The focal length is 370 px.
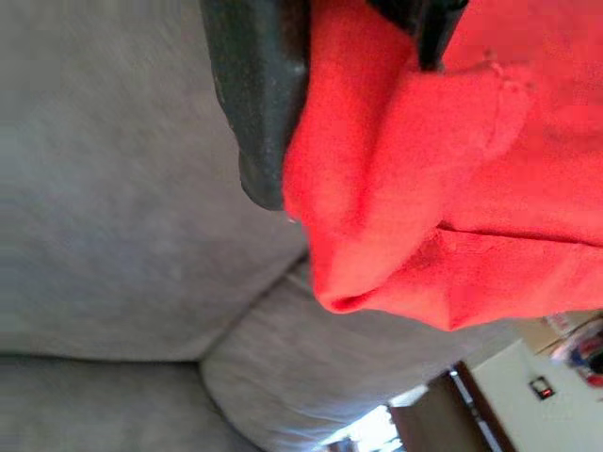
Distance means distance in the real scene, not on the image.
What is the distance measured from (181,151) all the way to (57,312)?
28.2 cm

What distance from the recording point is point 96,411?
50.9cm

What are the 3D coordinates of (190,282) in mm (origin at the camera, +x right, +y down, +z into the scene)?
(-144, 74, 476)

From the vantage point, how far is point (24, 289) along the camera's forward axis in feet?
1.374

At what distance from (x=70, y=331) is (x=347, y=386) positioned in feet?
1.280

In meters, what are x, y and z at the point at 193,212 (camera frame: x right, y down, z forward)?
(-0.118, -0.014, 0.398)

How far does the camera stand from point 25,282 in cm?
41.1

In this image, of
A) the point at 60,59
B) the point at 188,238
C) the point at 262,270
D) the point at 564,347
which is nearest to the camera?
the point at 60,59

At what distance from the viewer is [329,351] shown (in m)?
0.502

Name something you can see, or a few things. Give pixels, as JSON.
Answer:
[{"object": "pillow", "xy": [378, 188]}]

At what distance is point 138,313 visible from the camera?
49.7 cm

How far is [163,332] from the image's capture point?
1.802 ft

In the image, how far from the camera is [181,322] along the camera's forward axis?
54.3 centimetres

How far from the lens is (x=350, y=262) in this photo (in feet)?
0.205

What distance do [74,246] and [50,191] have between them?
0.073 m

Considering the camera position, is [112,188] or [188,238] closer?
[112,188]

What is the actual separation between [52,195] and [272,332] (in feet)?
1.067

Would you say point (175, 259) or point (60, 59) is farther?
point (175, 259)
